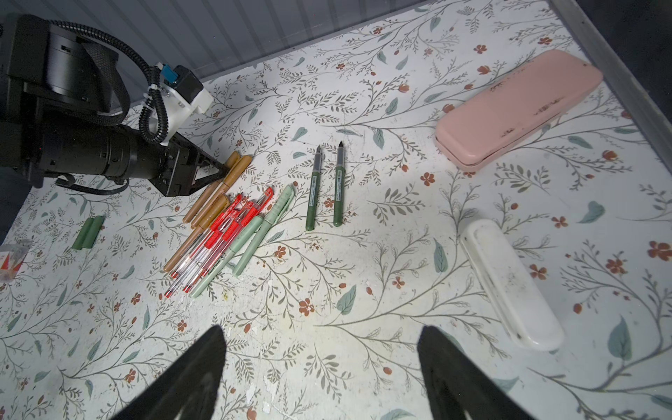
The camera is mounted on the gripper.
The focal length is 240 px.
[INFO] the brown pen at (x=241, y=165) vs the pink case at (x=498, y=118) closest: pink case
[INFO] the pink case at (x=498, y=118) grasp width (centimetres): 7.2
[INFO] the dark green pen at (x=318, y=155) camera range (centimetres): 34.9
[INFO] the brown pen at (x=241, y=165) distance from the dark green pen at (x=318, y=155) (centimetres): 13.2
